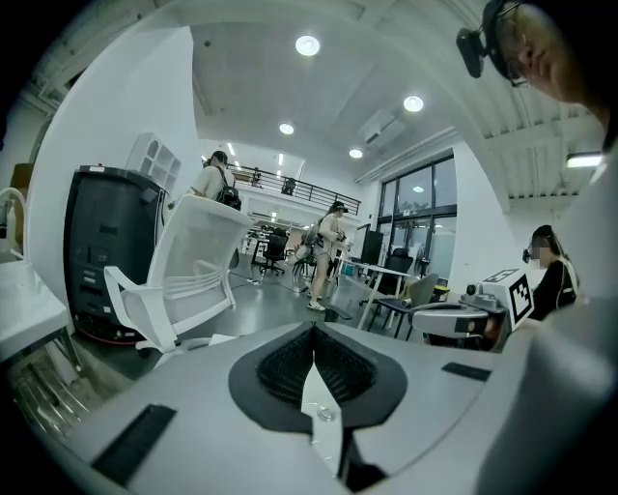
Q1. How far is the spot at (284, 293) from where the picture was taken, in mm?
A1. around 2325 millimetres

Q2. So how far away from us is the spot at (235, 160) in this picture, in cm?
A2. around 521.1 centimetres

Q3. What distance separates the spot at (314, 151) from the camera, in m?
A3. around 5.452 metres

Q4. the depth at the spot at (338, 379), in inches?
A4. around 2.9 inches

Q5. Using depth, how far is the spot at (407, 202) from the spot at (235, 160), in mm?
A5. around 7009 millimetres

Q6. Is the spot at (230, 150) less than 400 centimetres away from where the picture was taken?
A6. no

